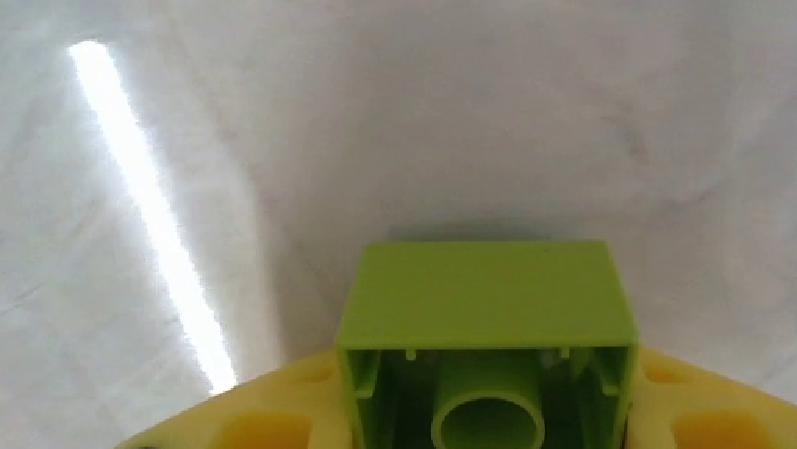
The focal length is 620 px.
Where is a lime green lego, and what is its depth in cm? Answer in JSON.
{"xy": [488, 312], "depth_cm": 6.9}
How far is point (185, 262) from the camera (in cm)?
8.2
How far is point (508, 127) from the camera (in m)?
0.08
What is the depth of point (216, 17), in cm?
7.1
